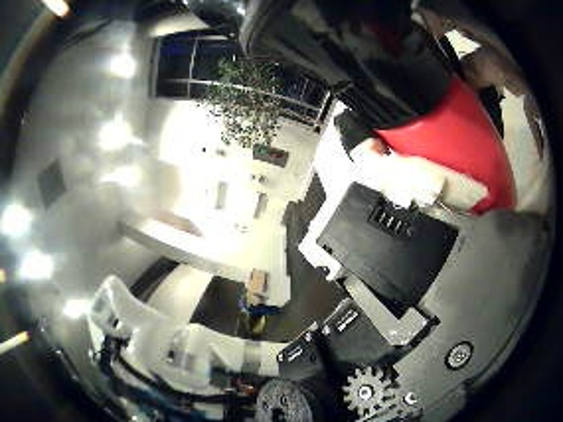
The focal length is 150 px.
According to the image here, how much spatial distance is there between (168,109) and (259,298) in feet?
14.610

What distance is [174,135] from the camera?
271.5 cm

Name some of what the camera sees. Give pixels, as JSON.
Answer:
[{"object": "leafy plant", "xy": [245, 97]}]

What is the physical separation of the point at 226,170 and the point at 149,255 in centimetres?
396.0

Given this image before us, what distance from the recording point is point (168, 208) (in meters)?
3.854

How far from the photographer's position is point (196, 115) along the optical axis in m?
2.522

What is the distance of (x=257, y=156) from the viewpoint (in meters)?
2.991

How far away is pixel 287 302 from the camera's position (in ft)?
8.313

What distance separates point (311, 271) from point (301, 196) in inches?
74.23

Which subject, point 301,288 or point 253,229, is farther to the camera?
point 253,229

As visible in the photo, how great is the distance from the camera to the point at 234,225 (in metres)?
4.213

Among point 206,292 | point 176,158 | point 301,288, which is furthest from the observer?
point 206,292

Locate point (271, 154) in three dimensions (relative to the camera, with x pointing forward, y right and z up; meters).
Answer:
(2.968, -0.206, 1.165)

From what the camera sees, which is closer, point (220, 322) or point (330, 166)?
point (330, 166)

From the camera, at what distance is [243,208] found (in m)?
3.911

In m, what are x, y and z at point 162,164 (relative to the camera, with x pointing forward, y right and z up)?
(3.144, -3.109, 1.172)

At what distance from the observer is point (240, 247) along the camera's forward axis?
341.0 cm

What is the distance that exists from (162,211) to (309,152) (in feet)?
14.935
